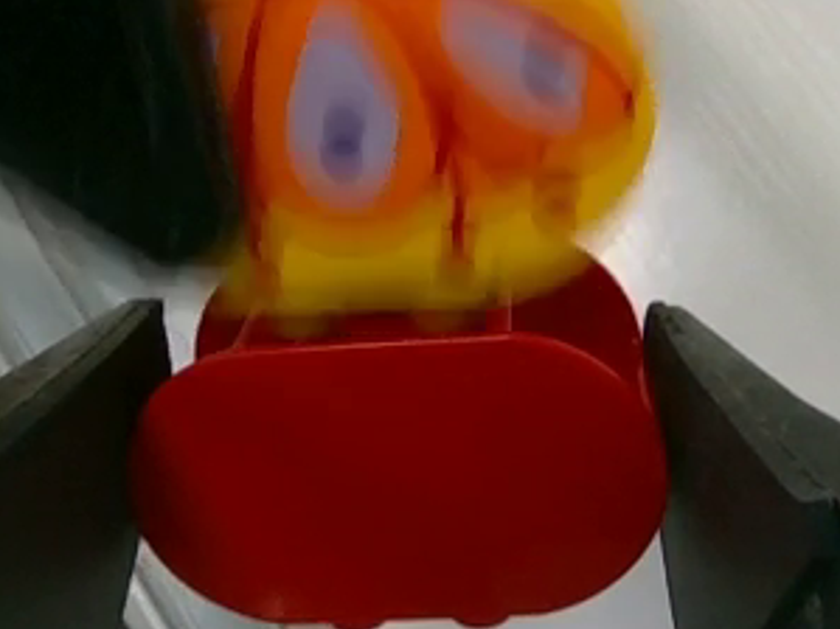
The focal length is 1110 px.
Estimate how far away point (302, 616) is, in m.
0.132
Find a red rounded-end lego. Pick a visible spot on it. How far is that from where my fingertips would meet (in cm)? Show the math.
Where the fingertips would meet: pixel (399, 330), depth ≈ 14.9 cm
Red rounded-end lego: pixel (352, 478), depth ≈ 12.2 cm
Forward = object depth - fingertip depth = 12.2 - 14.9 = -2.7 cm
Right of the fingertips ≈ -0.4 cm
Down from the fingertips ≈ 1.3 cm
Straight-line distance = sqrt(forward^2 + right^2 + down^2) = sqrt((-2.7)^2 + (-0.4)^2 + 1.3^2) = 3.0 cm
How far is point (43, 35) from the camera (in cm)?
10.1
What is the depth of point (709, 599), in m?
0.107
